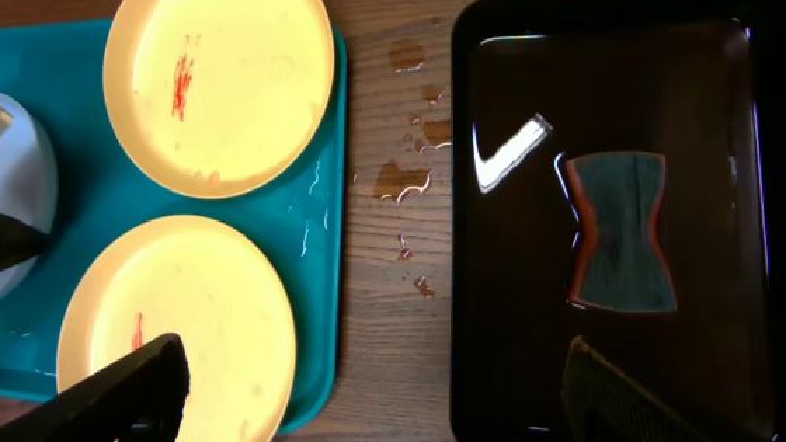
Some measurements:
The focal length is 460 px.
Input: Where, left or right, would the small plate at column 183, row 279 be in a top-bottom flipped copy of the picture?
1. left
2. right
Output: 1
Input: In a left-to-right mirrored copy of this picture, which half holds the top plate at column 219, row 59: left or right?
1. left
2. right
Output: 2
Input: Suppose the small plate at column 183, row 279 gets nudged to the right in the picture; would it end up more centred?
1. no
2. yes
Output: 2
